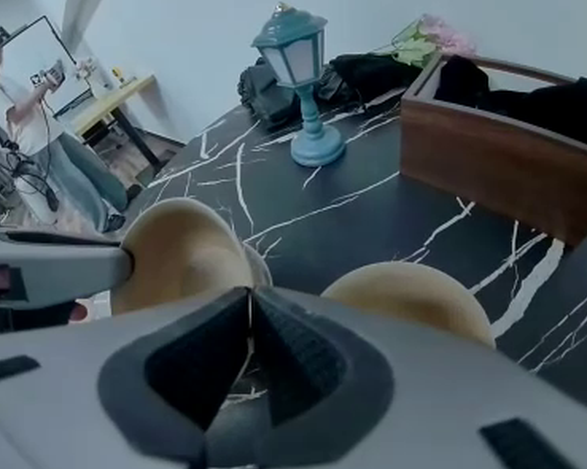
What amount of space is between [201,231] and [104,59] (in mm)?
2414

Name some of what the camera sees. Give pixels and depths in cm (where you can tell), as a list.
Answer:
- wooden box [508, 164]
- blue lantern lamp [296, 86]: 22.0 cm

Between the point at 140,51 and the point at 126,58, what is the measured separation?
313mm

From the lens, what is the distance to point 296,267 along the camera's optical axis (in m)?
0.237

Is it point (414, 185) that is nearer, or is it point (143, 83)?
point (414, 185)

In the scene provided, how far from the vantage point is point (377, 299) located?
0.176 m

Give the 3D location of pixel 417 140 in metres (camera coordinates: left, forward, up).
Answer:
(-0.122, 0.210, 0.083)

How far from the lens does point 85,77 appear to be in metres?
1.028

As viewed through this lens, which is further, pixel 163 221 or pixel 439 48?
pixel 439 48

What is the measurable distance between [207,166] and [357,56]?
12.51 inches

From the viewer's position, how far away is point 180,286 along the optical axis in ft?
0.528

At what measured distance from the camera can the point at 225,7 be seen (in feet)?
1.645

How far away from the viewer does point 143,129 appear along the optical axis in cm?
206.9

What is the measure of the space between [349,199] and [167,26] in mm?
1099

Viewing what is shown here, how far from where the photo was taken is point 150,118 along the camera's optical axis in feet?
5.532

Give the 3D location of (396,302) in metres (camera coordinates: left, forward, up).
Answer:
(-0.075, 0.176, -0.051)

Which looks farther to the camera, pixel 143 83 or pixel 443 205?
pixel 143 83

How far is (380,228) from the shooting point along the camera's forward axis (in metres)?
0.236
